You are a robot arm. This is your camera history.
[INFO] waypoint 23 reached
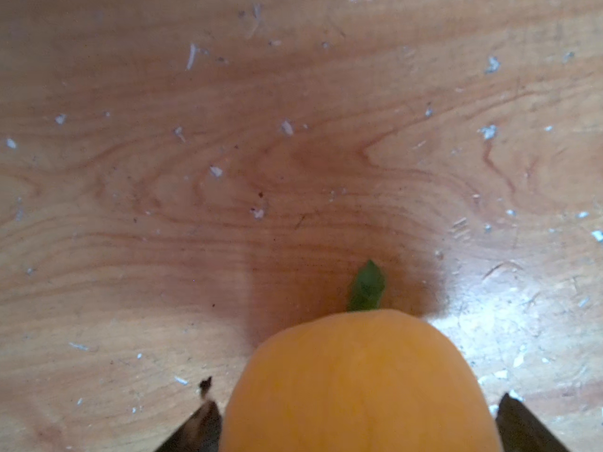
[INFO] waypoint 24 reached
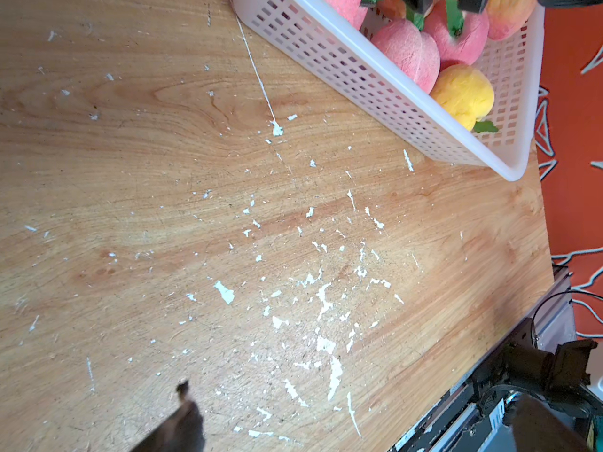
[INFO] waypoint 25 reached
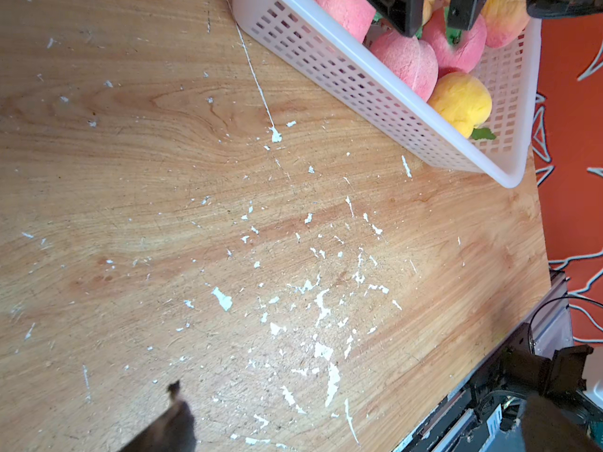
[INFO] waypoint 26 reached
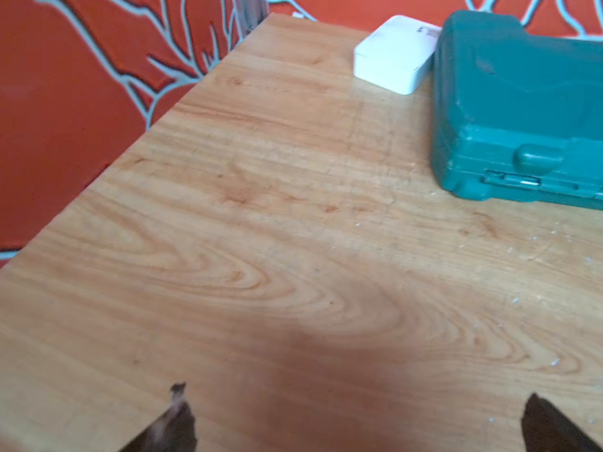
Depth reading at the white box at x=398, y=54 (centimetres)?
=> 30.8 centimetres
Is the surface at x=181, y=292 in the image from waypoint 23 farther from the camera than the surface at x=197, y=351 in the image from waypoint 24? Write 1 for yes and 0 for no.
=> 0
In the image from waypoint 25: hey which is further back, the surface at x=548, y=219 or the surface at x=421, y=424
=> the surface at x=548, y=219
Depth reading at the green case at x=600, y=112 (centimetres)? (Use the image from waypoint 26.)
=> 18.5 centimetres
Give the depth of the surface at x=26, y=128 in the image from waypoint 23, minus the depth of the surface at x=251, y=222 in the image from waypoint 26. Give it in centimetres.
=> -11.4 centimetres
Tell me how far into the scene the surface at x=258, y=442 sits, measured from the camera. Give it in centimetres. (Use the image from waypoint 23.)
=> 6.4 centimetres
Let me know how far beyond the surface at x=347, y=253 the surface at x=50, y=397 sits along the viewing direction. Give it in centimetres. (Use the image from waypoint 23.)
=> 3.1 centimetres
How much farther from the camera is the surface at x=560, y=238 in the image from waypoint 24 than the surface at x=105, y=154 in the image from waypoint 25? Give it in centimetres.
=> 38.9 centimetres
